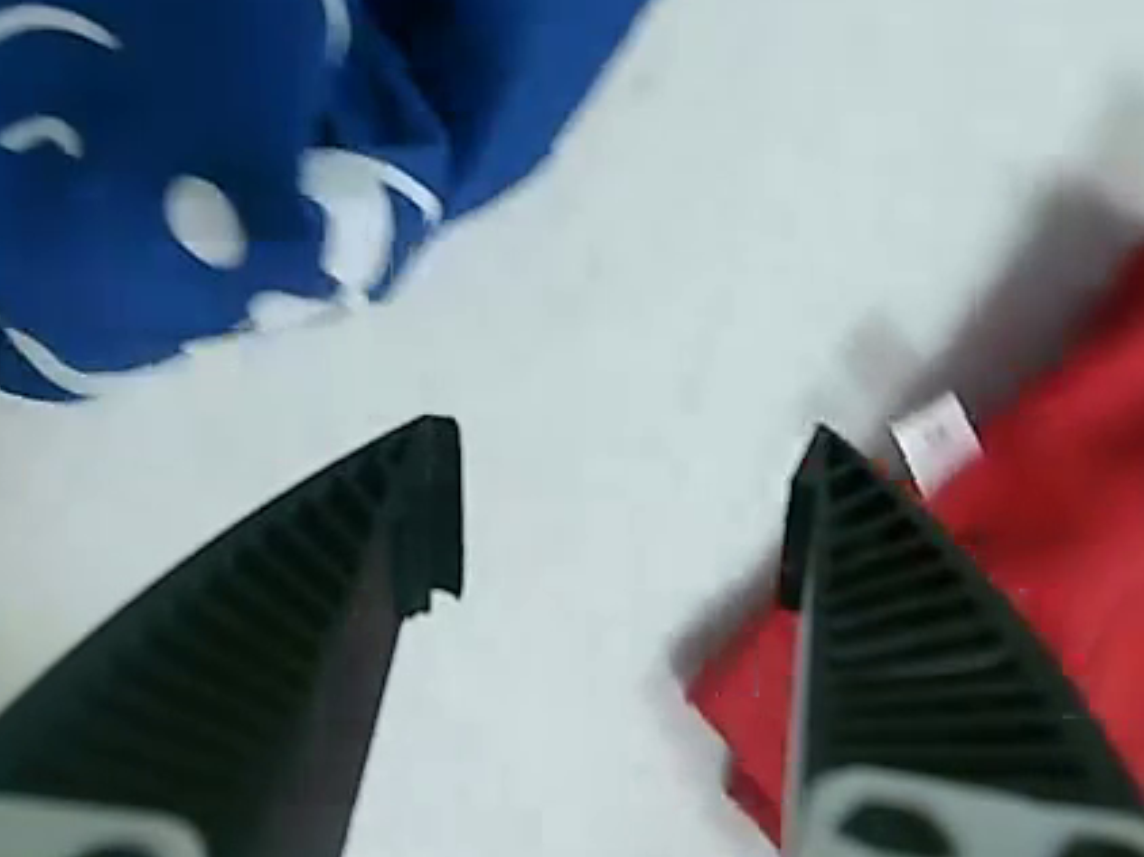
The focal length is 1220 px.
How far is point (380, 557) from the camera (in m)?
0.115
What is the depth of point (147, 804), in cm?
8.2
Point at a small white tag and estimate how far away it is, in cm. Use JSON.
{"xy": [936, 435], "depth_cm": 23.8}
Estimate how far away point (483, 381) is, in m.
0.242
